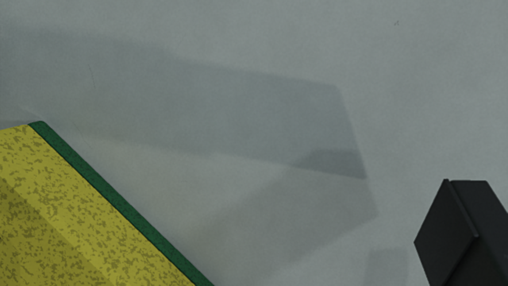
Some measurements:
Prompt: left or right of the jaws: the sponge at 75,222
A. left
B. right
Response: A

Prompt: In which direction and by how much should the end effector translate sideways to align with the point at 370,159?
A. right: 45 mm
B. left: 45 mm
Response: A

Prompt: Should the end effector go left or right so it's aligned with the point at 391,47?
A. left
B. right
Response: B

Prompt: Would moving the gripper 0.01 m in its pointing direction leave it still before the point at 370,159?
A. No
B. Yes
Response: B

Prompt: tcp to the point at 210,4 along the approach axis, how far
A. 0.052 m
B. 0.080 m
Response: A

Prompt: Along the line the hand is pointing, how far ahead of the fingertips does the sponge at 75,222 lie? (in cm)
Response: 1.0 cm.

